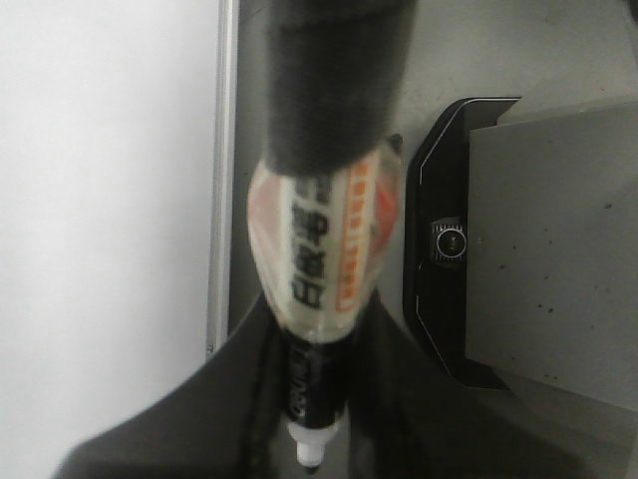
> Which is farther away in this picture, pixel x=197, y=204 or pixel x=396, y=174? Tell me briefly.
Pixel x=197, y=204 is the farther one.
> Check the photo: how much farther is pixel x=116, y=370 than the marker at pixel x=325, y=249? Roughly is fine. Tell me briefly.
The gap is 0.22 metres.
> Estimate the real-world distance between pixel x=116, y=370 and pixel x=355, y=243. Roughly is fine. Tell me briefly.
The distance is about 0.27 metres.
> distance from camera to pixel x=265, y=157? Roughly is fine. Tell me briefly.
About 0.08 metres.
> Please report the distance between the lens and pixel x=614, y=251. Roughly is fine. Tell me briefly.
Looks like 0.49 metres.
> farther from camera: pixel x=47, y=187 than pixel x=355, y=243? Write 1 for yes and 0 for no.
1
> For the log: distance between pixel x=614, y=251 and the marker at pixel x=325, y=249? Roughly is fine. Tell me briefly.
Somewhere around 0.50 metres.
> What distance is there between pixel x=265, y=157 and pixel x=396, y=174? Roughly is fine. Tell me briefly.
The distance is about 0.03 metres.
